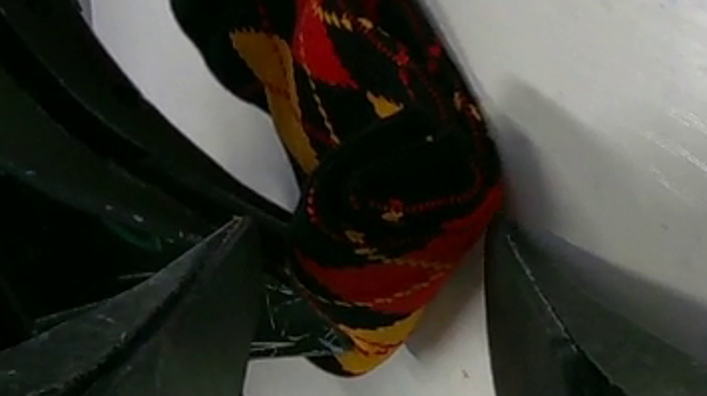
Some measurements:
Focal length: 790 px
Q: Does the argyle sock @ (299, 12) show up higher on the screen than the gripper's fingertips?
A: Yes.
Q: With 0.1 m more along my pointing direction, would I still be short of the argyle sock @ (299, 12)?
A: No.
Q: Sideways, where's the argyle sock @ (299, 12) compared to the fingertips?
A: Left by 0.7 in.
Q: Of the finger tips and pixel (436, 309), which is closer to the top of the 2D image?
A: The finger tips.
